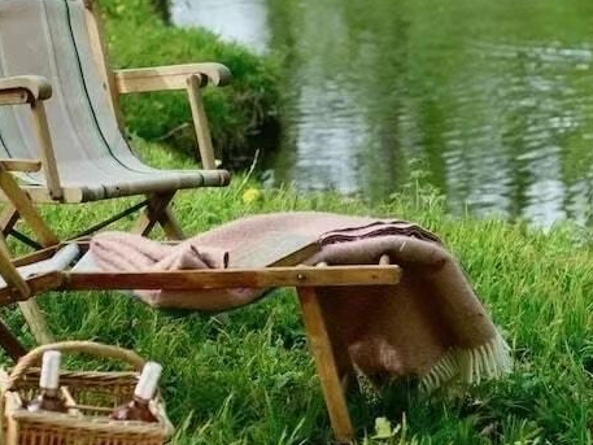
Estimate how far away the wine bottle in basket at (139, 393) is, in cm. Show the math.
Edge pixels: (147, 361), (139, 421)
Real span ~ 12.5 cm
Apparent span = sqrt((147 - 139)**2 + (421 - 361)**2) = 61 px
Focal length ~ 1990 px
Depth = focal length * real span / apparent span = 1990 * 12.5 / 61 = 407.8 cm
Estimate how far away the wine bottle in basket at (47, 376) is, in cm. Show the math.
Edge pixels: (54, 348), (38, 411)
Real span ~ 13.3 cm
Apparent span = sqrt((54 - 38)**2 + (411 - 348)**2) = 65 px
Depth = focal length * real span / apparent span = 1990 * 13.3 / 65 = 407.2 cm
